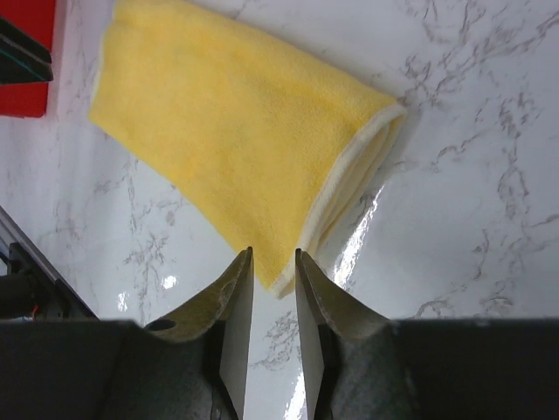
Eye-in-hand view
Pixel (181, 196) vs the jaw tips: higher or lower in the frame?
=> higher
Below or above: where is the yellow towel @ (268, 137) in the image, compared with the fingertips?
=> above
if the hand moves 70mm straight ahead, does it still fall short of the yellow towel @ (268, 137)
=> yes
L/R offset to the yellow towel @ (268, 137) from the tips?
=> left 3mm
